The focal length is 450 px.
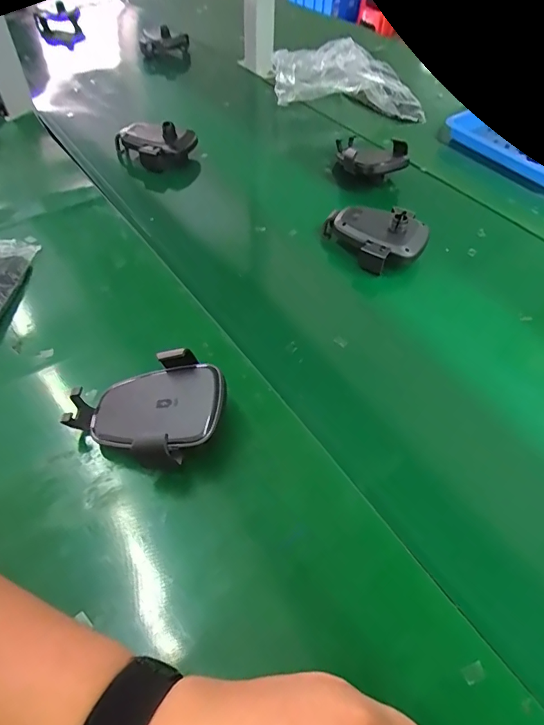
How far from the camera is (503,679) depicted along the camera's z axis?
0.868ft

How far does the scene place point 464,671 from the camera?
263 millimetres

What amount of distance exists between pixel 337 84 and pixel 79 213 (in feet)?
1.629

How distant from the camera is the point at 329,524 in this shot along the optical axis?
1.021 feet

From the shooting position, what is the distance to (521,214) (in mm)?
576

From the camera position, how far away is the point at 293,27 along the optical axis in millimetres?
864

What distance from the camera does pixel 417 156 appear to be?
70.8 centimetres

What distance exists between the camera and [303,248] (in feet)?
3.680

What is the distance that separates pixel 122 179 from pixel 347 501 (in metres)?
0.570

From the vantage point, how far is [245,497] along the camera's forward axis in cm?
32.9

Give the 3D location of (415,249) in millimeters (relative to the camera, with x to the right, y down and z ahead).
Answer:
(155, -122, 490)

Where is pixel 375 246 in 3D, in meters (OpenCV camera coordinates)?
(0.112, -0.125, 0.486)

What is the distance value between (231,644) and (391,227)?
16.49 inches

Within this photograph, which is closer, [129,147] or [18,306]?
[18,306]

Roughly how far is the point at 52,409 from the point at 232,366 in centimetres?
15.1

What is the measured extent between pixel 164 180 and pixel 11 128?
27.7 centimetres

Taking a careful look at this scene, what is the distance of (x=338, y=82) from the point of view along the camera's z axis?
770 mm

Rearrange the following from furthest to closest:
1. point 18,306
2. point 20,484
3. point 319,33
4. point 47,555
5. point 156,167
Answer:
1. point 319,33
2. point 156,167
3. point 18,306
4. point 20,484
5. point 47,555

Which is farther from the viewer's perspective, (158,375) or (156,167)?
(156,167)

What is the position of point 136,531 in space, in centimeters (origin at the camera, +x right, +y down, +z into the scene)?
(-9.2, 11.4, 30.4)

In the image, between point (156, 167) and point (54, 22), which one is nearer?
point (156, 167)

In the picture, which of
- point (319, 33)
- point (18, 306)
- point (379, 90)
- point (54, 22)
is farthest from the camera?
point (54, 22)

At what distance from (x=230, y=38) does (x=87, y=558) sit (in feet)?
3.735
